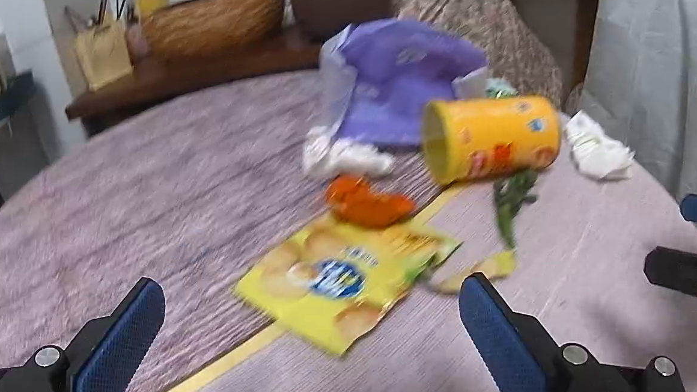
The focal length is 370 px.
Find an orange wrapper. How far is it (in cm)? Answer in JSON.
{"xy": [367, 204], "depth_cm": 25.5}
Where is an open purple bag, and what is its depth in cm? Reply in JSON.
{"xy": [395, 77], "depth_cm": 31.4}
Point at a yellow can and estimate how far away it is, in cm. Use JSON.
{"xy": [490, 141], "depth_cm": 26.2}
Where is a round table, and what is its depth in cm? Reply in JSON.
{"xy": [130, 191], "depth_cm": 35.7}
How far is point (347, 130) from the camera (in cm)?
32.4
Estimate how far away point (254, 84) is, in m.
0.57
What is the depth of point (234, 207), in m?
0.32
